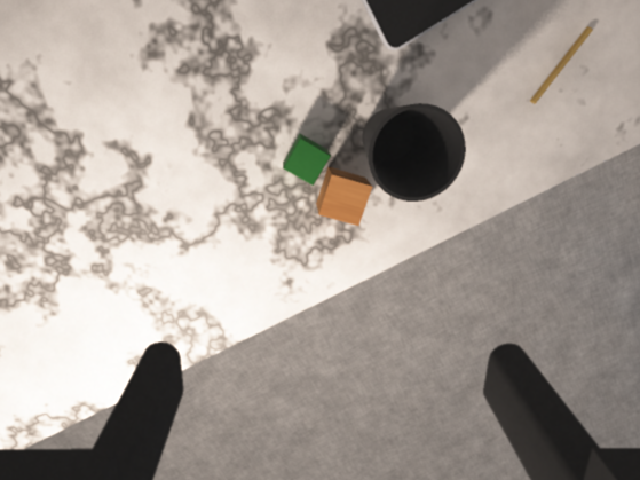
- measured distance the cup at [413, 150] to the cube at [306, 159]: 3.9 inches
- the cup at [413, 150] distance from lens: 16.7 inches
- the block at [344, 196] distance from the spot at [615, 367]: 50.3 inches
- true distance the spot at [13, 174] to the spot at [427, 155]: 14.3 inches
